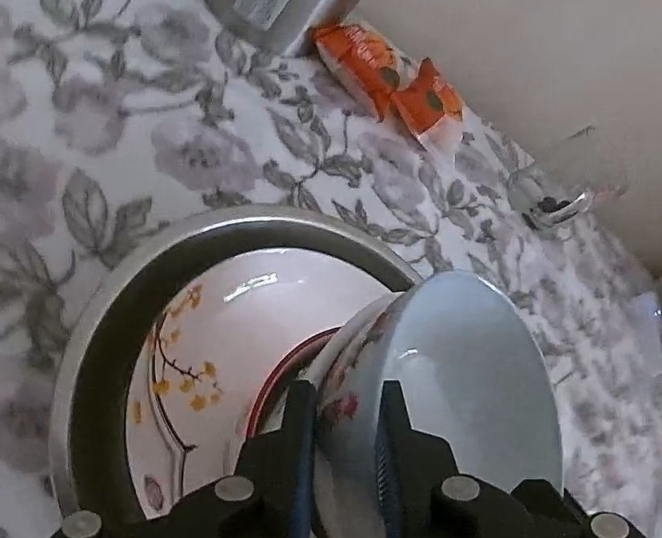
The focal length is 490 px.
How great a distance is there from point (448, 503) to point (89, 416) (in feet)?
0.459

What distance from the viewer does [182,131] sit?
0.308m

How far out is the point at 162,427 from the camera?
0.632 feet

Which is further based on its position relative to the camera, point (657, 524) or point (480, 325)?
point (657, 524)

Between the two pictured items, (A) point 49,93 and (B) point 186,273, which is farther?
(A) point 49,93

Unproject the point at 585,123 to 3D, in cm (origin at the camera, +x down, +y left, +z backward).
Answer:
(-19.2, -33.4, -56.3)

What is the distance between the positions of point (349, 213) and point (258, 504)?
0.978ft

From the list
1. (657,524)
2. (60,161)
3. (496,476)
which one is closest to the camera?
(496,476)

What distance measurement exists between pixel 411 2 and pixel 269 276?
1.346ft

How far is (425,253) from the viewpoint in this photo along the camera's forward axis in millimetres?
392

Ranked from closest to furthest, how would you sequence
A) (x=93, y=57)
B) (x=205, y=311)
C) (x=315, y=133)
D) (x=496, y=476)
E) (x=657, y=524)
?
(x=496, y=476) → (x=205, y=311) → (x=93, y=57) → (x=315, y=133) → (x=657, y=524)

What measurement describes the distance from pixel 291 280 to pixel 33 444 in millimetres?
153

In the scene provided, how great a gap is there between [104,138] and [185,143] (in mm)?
56

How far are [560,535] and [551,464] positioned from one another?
106mm

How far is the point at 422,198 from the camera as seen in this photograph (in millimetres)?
411

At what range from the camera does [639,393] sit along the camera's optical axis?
52.6 cm

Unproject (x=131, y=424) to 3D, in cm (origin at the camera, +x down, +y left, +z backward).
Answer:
(6.0, 7.7, -17.2)

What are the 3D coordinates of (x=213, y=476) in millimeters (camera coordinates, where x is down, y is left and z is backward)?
(91, 52, -199)

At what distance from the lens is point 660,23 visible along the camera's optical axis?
0.425m

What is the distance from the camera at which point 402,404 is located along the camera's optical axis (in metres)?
0.109

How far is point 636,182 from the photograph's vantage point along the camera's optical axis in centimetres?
61.4

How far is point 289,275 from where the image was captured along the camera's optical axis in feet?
0.799
